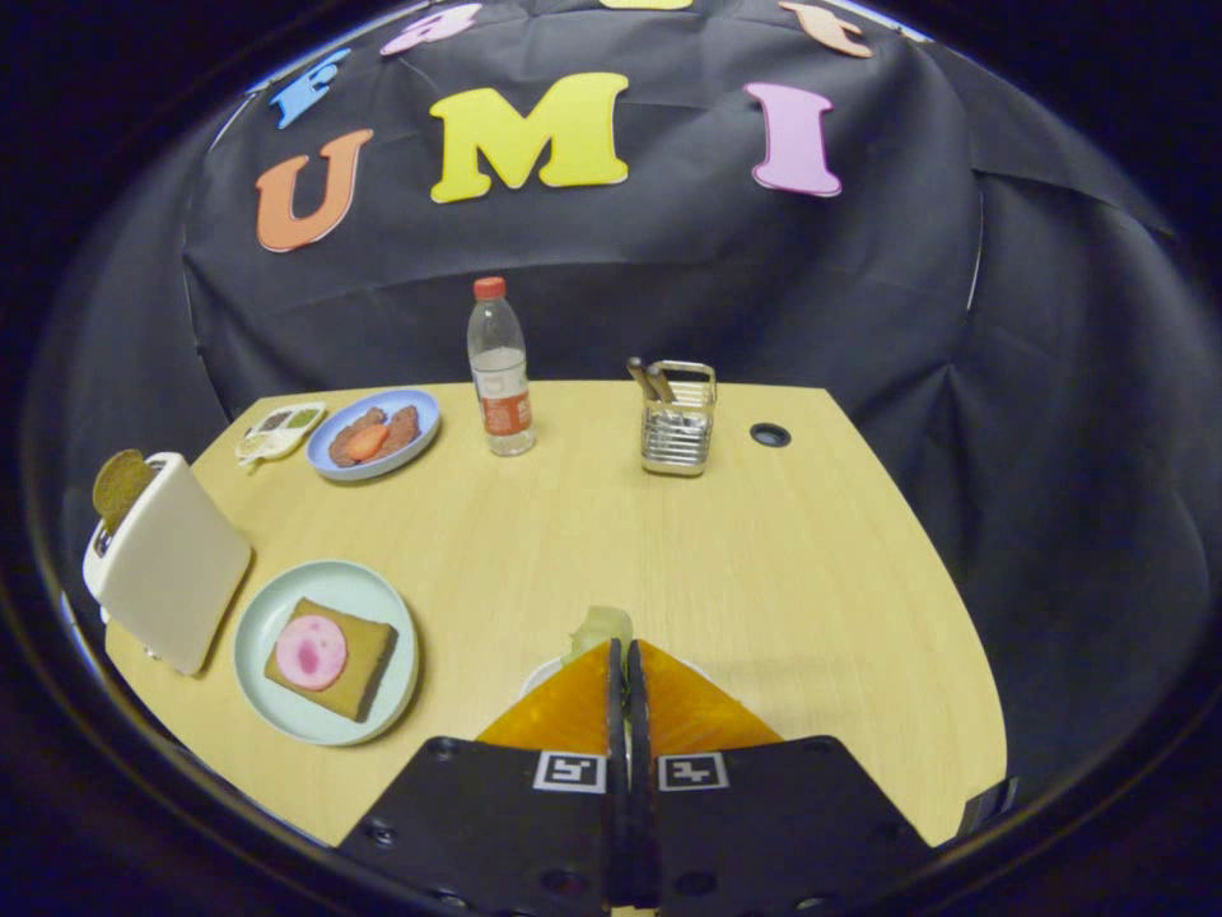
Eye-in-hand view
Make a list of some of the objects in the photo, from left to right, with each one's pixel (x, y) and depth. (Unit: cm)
- brown meat piece: [404, 428], 50.7 cm
- blue plate: [429, 412], 53.8 cm
- plastic bottle: [495, 343], 39.4 cm
- metal wire basket: [676, 434], 45.3 cm

